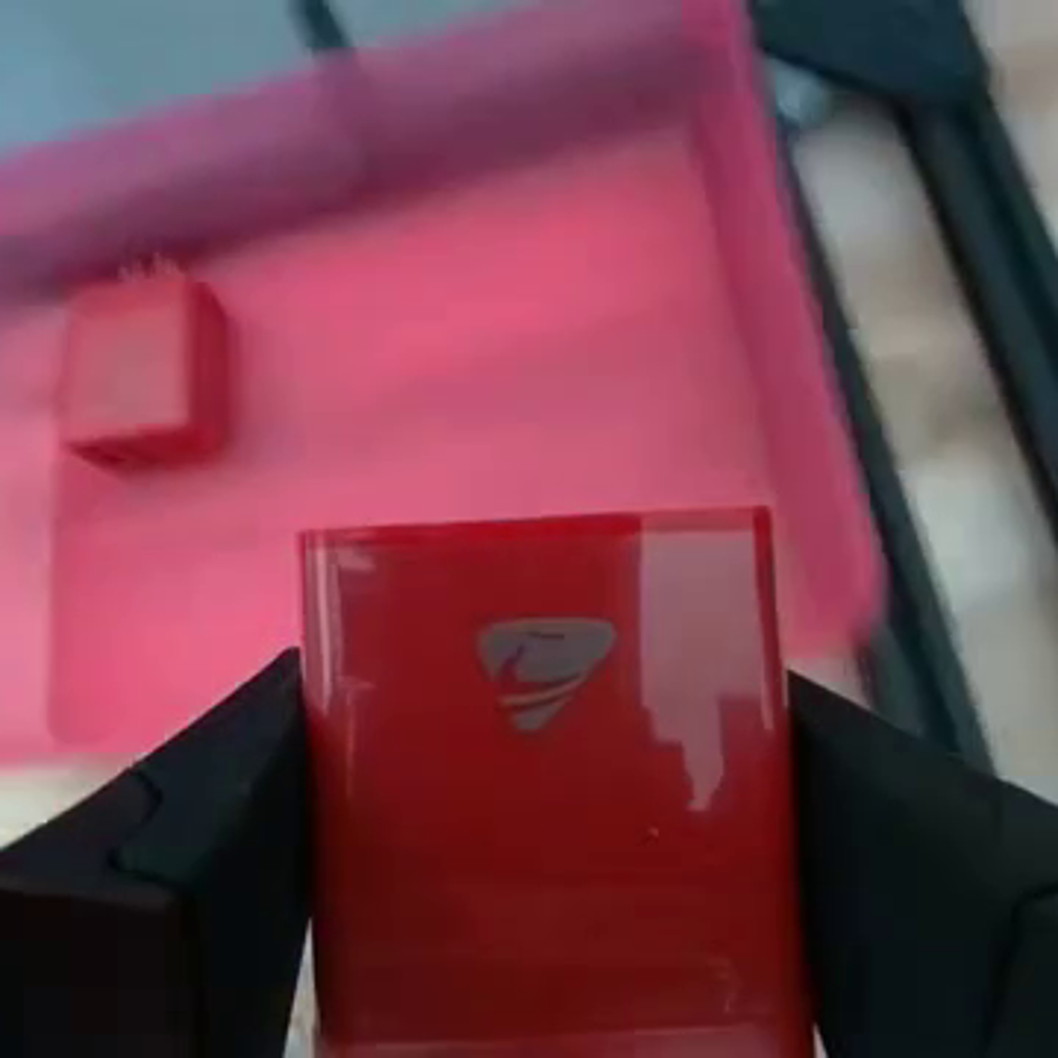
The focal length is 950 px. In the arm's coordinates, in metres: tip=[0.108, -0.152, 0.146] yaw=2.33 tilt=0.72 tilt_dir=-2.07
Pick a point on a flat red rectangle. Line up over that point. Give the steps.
Flat red rectangle: pixel (542, 756)
Where the gripper would land: (539, 695)
Offset right in the image ≈ 0.004 m
Offset up in the image ≈ -0.009 m
Image right, in the arm's axes = (cos(yaw), sin(yaw)) = (cos(2.33), sin(2.33)) = (-0.688, 0.725)
Image up, in the arm's axes = (-sin(yaw), cos(yaw)) = (-0.725, -0.688)
Move = offset right · image right + offset up · image up = 0.004 · (-0.688, 0.725) + (-0.009) · (-0.725, -0.688) = (0.004, 0.009) m
Goal = tip + move = (0.108, -0.152) + (0.004, 0.009) = (0.112, -0.143) m
Length of the move = √(0.004² + 0.009²) = 0.010 m
Already lined up (within 0.02 m)? 0.010 < 0.02, so yes
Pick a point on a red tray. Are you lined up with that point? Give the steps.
Red tray: pixel (386, 265)
Where the gripper would land: (539, 695)
Offset right in the image ≈ -0.075 m
Offset up in the image ≈ 0.173 m
Image right, in the arm's axes = (cos(yaw), sin(yaw)) = (cos(2.33), sin(2.33)) = (-0.688, 0.725)
Image up, in the arm's axes = (-sin(yaw), cos(yaw)) = (-0.725, -0.688)
Move = offset right · image right + offset up · image up = -0.075 · (-0.688, 0.725) + 0.173 · (-0.725, -0.688) = (-0.074, -0.173) m
Goal = tip + move = (0.108, -0.152) + (-0.074, -0.173) = (0.034, -0.325) m
Length of the move = √((-0.074)² + (-0.173)²) = 0.188 m
Lined up (within 0.02 m)? 0.188 ≥ 0.02, so no
